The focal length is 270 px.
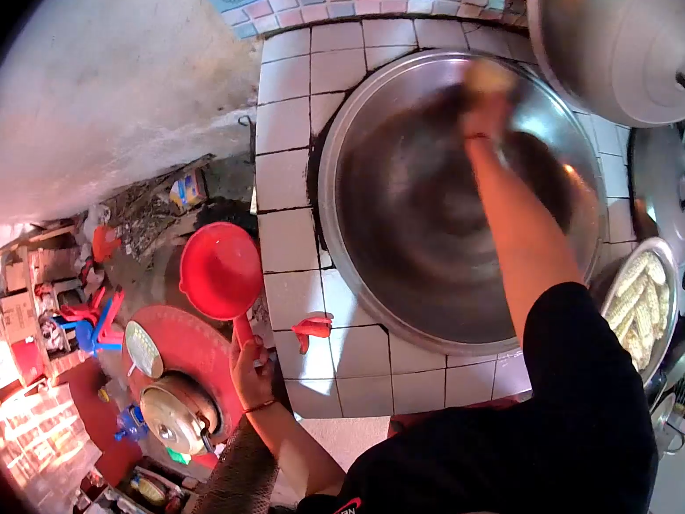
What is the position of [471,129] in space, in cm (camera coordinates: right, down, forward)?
(25.7, -26.5, 46.6)

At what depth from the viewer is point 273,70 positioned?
41.7cm

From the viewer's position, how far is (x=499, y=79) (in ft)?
1.247

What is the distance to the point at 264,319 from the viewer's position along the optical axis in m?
0.465

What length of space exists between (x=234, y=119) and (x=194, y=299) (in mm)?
680

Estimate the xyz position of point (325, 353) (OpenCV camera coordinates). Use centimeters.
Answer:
(-3.3, 16.8, 45.5)

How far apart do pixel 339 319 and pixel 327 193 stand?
0.205 meters

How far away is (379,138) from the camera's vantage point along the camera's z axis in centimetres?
45.1

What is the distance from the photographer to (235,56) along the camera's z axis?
467 millimetres

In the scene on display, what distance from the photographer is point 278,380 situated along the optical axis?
1.495 feet

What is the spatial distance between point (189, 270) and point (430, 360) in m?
0.490

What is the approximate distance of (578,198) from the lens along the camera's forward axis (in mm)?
396

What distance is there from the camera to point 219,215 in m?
1.213

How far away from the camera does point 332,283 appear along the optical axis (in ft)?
1.434

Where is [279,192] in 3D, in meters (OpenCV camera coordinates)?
(-0.104, -0.104, 0.430)
